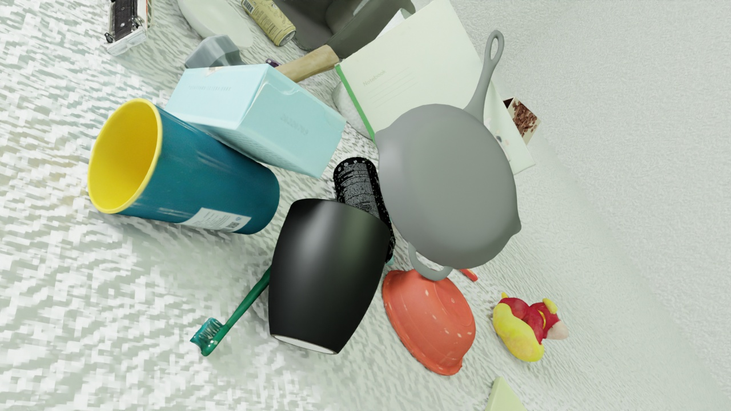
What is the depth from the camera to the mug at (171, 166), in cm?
38.5
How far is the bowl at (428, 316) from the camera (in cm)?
57.0
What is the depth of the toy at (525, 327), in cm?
74.3
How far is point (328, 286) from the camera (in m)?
0.372
